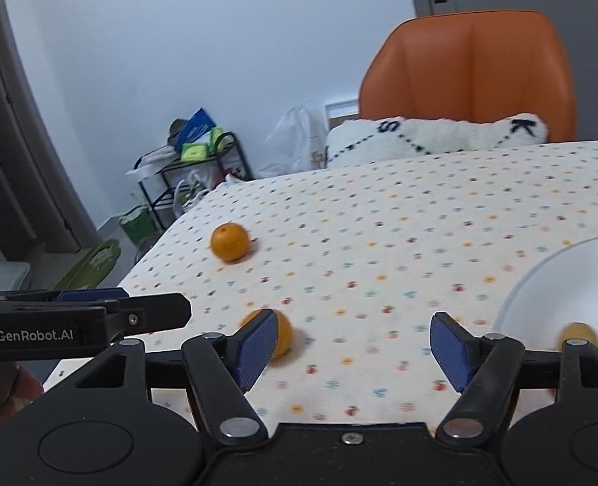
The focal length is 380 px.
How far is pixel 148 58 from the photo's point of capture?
1.815m

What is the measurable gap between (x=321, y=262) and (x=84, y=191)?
270.4 cm

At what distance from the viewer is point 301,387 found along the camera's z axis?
0.805 feet

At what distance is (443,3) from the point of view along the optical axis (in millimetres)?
1244

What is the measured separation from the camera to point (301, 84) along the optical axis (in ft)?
5.504

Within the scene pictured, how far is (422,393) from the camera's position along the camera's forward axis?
210 mm

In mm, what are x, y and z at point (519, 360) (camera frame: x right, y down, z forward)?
(51, 29, 76)

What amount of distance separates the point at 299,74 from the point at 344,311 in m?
1.590

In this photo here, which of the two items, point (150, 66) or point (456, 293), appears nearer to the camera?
point (456, 293)

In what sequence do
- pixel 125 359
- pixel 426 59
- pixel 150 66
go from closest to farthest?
pixel 125 359 < pixel 426 59 < pixel 150 66

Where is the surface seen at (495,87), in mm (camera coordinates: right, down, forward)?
(379, -307, 633)

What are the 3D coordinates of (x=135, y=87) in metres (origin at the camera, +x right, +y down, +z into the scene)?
(-0.975, -0.876, 1.944)

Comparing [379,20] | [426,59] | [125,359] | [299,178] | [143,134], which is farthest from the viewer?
[143,134]

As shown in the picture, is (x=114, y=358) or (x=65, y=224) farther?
(x=65, y=224)

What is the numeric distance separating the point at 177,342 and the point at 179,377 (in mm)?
256

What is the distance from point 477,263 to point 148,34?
2075mm

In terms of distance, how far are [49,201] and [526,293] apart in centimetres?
305.2

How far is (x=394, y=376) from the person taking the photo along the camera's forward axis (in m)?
0.227

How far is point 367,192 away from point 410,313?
0.205m

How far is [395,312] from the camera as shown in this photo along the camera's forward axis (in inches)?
10.73

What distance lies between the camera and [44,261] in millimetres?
2828

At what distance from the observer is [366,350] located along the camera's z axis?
253 mm

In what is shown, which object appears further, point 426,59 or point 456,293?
point 426,59
